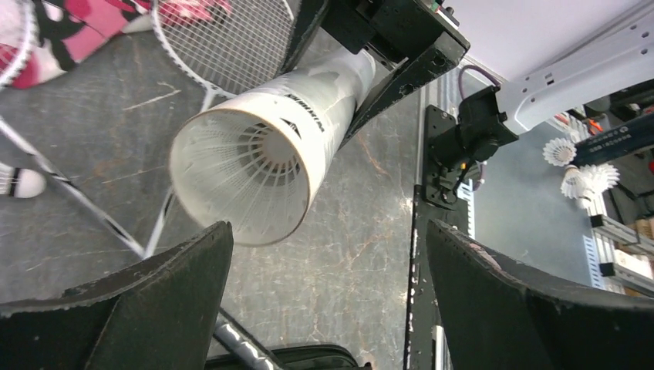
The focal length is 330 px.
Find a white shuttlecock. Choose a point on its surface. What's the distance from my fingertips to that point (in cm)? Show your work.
Where the fingertips would meet: pixel (327, 227), depth: about 14.9 cm
White shuttlecock: pixel (21, 181), depth: about 28.9 cm
Ahead = object depth - fingertip depth = 28.9 - 14.9 = 14.0 cm
Right of the fingertips: about -27.0 cm
Down from the fingertips: about -2.3 cm
Distance = sqrt(ahead^2 + right^2 + down^2) = sqrt(14.0^2 + (-27.0)^2 + (-2.3)^2) = 30.5 cm
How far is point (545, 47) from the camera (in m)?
0.709
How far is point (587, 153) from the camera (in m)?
0.763
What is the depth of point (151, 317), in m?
0.081
